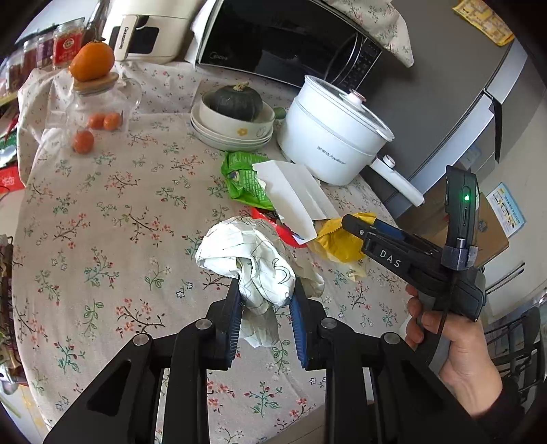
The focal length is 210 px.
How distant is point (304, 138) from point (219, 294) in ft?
1.064

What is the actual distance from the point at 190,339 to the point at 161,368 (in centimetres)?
2.0

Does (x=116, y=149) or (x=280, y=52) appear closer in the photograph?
(x=116, y=149)

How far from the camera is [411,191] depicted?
45.6 centimetres

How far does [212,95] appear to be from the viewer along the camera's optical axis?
1.078ft

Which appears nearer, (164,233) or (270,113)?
(164,233)

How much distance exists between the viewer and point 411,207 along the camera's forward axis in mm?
569

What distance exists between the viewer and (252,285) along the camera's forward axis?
4.41 inches

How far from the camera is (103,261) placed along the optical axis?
0.184 m

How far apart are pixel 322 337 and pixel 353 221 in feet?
0.533

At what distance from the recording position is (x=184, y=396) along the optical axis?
42mm

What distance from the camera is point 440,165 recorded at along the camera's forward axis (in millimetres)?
442

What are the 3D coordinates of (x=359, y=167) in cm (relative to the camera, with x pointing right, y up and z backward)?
(19.9, 13.7, -41.1)

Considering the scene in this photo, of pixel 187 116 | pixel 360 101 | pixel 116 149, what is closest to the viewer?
pixel 116 149

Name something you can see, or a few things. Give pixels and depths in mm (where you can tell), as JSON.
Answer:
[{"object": "green crinkled packet", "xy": [244, 179], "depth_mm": 302}, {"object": "floral-clothed worktop", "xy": [103, 212], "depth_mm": 213}, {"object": "crumpled white printed paper wad", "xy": [250, 260]}, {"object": "red wrapper", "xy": [284, 232]}]

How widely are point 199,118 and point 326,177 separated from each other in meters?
0.282

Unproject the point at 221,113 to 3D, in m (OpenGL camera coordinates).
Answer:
(-0.083, 0.208, -0.326)

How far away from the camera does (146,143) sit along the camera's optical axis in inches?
12.16
